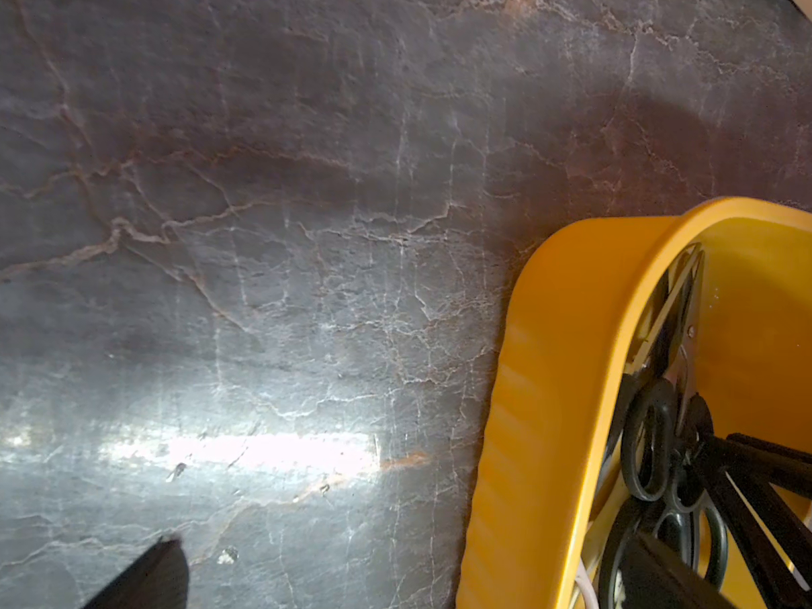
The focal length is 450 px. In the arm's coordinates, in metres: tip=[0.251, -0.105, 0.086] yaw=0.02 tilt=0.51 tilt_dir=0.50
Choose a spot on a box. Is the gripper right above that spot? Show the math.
Box: at (531, 393)
Spot straight below the gripper: (308, 407)
Error right in the image ~ 0.071 m
Error up in the image ~ 0.005 m
Image right, in the arm's axes = (cos(yaw), sin(yaw)) = (cos(0.02), sin(0.02)) = (1.000, 0.020)
Image up, in the arm's axes = (-sin(yaw), cos(yaw)) = (-0.020, 1.000)
Move = error right * image right + error up * image up = 0.071 * (1.000, 0.020) + 0.005 * (-0.020, 1.000) = (0.071, 0.006) m
New position = tip + move = (0.251, -0.105) + (0.071, 0.006) = (0.322, -0.099) m
Length of the move = sqrt(0.071**2 + 0.006**2) = 0.071 m
Lined up (within 0.02 m)? 0.071 >= 0.02, so no
